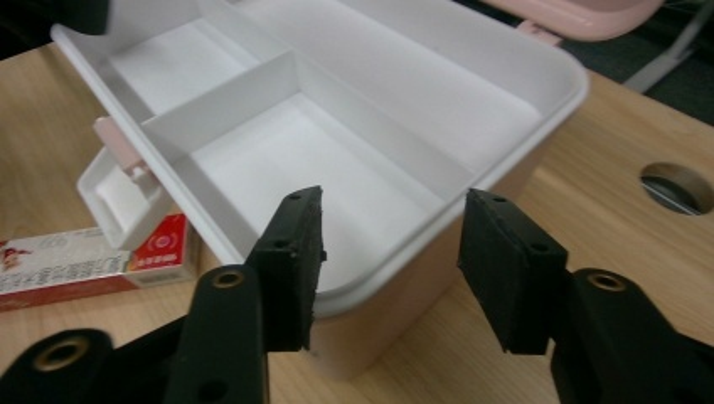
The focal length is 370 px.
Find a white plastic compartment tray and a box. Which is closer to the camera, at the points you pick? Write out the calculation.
White plastic compartment tray: pixel (298, 103), depth ≈ 18.2 cm
Box: pixel (61, 266), depth ≈ 22.0 cm
Compare the depths: 18.2 < 22.0
Closer to the camera: white plastic compartment tray
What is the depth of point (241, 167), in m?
0.16
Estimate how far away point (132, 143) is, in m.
0.13
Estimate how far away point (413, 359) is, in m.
0.21
